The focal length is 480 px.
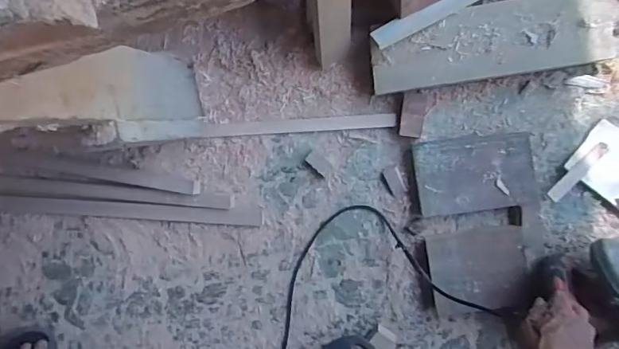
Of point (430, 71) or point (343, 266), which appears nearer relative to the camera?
point (430, 71)

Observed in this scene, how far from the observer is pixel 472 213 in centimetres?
87.7

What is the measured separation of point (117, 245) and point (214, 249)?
213mm

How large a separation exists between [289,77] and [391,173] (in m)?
0.27

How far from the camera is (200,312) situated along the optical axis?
994 millimetres

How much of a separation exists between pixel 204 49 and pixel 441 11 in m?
0.44

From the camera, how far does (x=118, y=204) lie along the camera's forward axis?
99.4 centimetres

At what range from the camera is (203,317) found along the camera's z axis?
0.99 m

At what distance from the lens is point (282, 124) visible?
918 millimetres

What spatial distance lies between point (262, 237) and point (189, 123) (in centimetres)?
27.2

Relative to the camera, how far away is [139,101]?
0.72 m

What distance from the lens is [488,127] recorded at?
85.6 centimetres

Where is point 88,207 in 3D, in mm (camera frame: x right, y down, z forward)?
(-464, 69, 1001)

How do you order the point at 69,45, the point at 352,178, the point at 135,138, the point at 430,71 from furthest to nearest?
the point at 352,178, the point at 430,71, the point at 135,138, the point at 69,45

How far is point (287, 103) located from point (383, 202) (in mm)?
263

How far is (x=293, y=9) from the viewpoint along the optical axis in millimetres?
886

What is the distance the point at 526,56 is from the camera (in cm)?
78.2

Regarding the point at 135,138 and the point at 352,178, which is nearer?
the point at 135,138

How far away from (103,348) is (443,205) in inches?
30.61

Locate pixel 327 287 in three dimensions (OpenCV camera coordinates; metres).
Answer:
(0.036, 0.224, 0.948)

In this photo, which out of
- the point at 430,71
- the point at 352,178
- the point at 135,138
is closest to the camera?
the point at 135,138

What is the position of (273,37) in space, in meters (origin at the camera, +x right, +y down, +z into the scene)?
(-0.068, -0.258, 0.896)

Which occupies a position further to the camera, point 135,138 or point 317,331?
point 317,331
